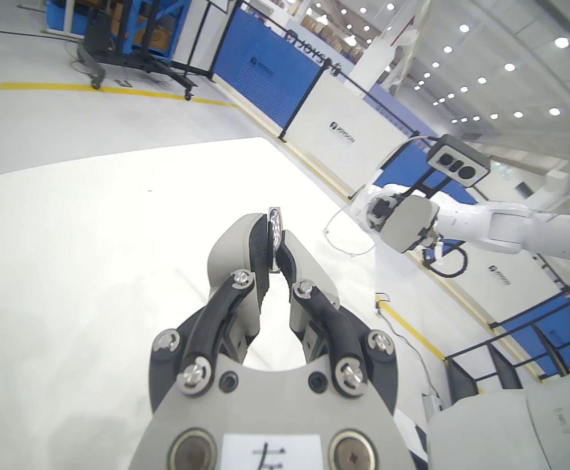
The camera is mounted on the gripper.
### Does point (324,35) appear deeper in the image than point (103,126)?
(1) No (2) Yes
2

### please estimate depth for point (59,175)
(1) 3.3 feet (2) 1.7 feet (3) 0.9 feet (4) 6.5 feet
3

### Please identify which of point (231,258) and point (296,60) is nearest the camera.
(1) point (296,60) (2) point (231,258)
2

### How much extra depth does point (295,119) have over point (440,349)?
(1) 3.6 feet (2) 5.7 feet
1

### What's the distance between point (324,35) and point (103,126)?
(1) 15.1 feet (2) 3.6 feet (3) 7.4 feet (4) 1.8 feet
1

### What's the length of the vector from point (295,119) to point (440,349)?
(1) 10.7 feet (2) 5.2 feet (3) 44.4 feet (4) 21.7 feet
1

